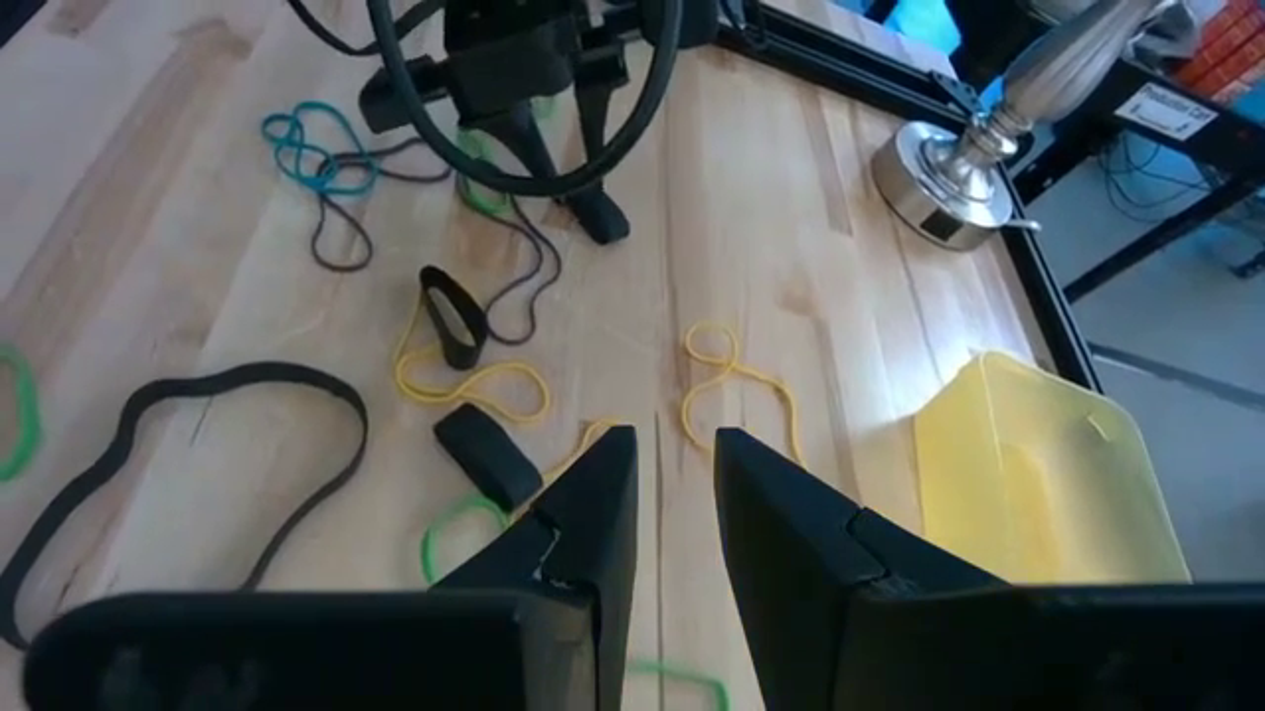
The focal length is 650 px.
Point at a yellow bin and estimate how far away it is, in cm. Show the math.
Location: (1042, 502)
Edges: (918, 467), (1151, 467)
Apparent size = 1151 - 918 = 233 px
True size: about 14.0 cm
Distance from the camera = focal length * true size / apparent size = 650 * 14.0 / 233 = 39.1 cm
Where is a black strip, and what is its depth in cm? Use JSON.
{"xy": [265, 372], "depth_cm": 28.5}
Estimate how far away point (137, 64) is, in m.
0.35
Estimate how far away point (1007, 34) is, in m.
1.04
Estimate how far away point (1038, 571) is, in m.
0.40
